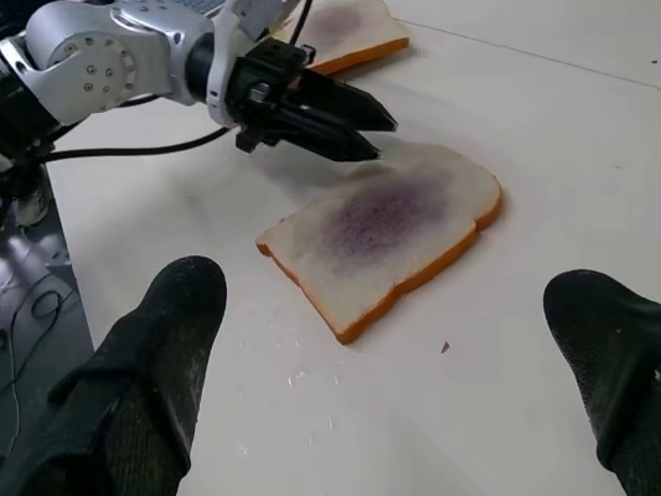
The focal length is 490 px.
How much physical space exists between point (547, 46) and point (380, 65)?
14.1 cm

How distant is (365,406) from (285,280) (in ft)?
0.33

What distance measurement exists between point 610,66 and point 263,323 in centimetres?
29.5

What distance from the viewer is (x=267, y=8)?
0.28m

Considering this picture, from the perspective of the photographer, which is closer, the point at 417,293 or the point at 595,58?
the point at 417,293

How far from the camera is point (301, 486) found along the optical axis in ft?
0.69

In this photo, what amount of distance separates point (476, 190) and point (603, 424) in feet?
0.71

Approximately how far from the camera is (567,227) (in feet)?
0.84

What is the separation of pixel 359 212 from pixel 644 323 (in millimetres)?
235

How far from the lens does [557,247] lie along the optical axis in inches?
9.82

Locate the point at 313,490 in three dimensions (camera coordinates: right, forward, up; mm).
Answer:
(-7, 206, -104)

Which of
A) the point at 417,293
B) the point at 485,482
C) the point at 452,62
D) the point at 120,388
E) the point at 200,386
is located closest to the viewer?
the point at 120,388

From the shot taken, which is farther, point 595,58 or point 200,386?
point 595,58

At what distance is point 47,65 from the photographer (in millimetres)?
291

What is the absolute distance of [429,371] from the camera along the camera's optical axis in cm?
22.7

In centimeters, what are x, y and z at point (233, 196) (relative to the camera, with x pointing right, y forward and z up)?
(-7.3, 37.3, 3.9)

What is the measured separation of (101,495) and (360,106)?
309mm

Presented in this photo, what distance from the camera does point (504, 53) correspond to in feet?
1.28

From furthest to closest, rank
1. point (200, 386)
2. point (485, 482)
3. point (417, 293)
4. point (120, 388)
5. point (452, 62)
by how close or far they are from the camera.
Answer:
point (452, 62)
point (417, 293)
point (485, 482)
point (200, 386)
point (120, 388)

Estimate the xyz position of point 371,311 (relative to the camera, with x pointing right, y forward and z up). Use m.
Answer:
(0.021, 0.249, -0.033)

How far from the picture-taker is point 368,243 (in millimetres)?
281

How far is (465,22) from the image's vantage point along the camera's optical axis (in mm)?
447

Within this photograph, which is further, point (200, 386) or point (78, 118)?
point (78, 118)
